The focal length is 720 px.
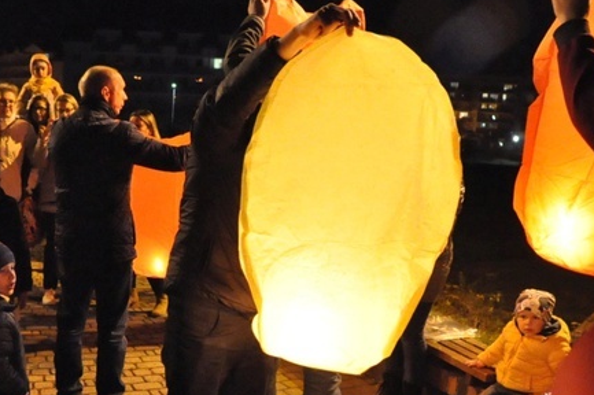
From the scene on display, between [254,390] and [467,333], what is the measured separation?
3.51 metres

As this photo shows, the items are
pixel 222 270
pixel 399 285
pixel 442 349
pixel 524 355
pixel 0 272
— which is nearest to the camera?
pixel 399 285

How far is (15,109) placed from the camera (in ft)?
26.2

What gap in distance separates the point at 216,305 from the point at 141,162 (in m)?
1.93

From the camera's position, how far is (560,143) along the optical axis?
299cm

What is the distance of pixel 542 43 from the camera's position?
3.08 metres

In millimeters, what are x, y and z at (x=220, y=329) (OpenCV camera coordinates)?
(-341, 589, 3175)

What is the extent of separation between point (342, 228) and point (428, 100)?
20.1 inches

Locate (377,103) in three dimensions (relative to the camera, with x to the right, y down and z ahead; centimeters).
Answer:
(25, -29, 236)

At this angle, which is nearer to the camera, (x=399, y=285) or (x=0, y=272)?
(x=399, y=285)

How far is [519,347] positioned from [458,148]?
2.70m

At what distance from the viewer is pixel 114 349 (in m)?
5.09

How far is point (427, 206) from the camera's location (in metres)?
2.37

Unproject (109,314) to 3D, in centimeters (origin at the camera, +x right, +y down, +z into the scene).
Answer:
(-135, 84, 505)

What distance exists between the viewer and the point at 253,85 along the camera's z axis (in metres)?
2.78

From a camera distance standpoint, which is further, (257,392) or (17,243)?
(17,243)

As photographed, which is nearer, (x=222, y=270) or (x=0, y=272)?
(x=222, y=270)

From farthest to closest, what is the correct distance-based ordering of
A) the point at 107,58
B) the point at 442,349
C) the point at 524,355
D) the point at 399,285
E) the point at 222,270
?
1. the point at 107,58
2. the point at 442,349
3. the point at 524,355
4. the point at 222,270
5. the point at 399,285

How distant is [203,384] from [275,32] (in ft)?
5.39

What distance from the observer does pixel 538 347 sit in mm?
4771

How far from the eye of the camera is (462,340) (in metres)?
6.10

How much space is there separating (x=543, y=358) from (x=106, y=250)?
2974 millimetres

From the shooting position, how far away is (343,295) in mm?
2277
